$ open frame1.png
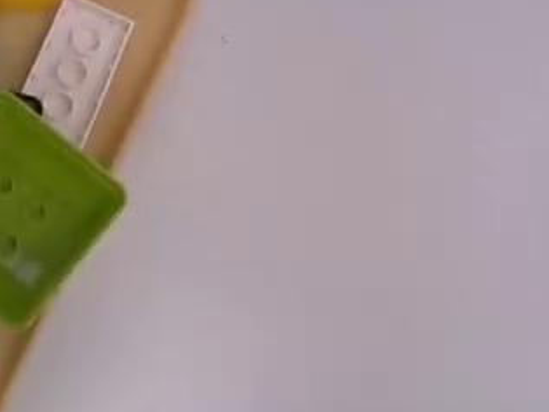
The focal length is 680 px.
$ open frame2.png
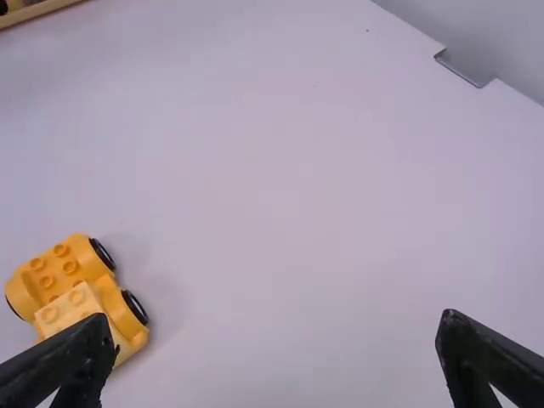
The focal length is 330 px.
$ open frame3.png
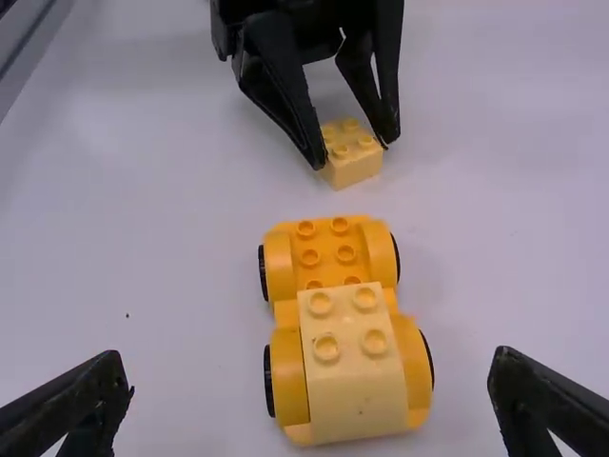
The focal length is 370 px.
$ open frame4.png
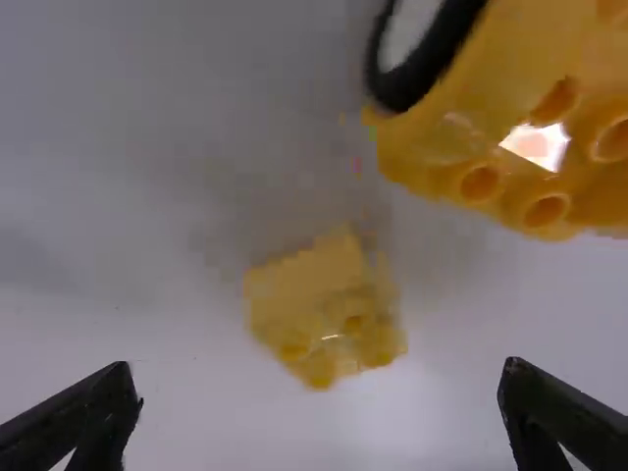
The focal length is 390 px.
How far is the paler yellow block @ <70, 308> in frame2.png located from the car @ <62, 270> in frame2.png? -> Roughly 1.5 inches in a straight line.
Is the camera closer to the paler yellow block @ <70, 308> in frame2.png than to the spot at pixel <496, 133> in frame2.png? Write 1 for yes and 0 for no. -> 1
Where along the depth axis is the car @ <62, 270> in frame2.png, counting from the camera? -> Depth: 8.6 inches.
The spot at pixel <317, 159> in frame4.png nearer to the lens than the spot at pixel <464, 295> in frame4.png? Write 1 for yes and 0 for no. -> 1
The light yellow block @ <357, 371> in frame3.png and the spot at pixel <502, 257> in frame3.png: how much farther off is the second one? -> That's about 2.8 inches.
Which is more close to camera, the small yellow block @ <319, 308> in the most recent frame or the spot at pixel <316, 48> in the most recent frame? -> The spot at pixel <316, 48> in the most recent frame is in front.
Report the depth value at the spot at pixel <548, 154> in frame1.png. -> 15.6 inches, roughly.
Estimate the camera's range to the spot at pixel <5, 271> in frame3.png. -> Somewhere near 7.6 inches.
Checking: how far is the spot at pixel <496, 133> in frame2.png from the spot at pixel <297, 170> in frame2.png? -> Approximately 8.1 inches.
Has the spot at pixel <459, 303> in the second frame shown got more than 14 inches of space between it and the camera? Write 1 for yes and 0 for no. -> 0
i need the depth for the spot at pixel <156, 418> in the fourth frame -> The spot at pixel <156, 418> in the fourth frame sits about 6.3 inches away.
